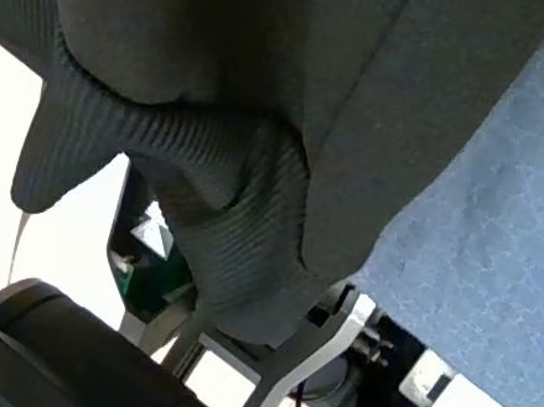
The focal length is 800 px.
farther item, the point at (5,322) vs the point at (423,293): the point at (5,322)
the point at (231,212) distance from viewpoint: 183 mm
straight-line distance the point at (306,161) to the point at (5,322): 319 mm
